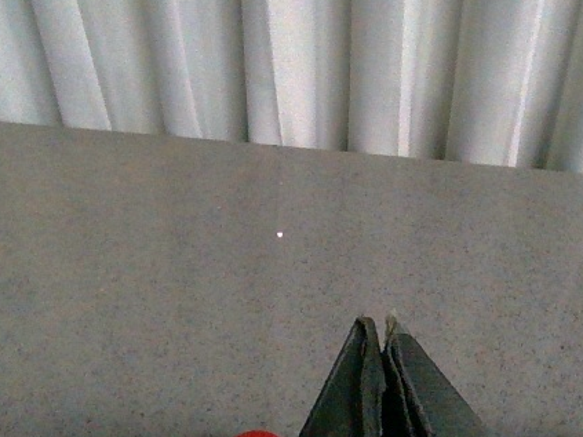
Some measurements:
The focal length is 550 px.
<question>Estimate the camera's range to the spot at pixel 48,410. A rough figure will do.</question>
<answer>The spot at pixel 48,410 sits about 39 centimetres away.</answer>
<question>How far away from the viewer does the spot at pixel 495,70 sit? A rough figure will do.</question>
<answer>The camera is 64 centimetres from the spot at pixel 495,70.</answer>
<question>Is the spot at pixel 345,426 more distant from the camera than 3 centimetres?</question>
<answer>Yep.</answer>
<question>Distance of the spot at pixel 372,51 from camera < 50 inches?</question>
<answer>Yep.</answer>
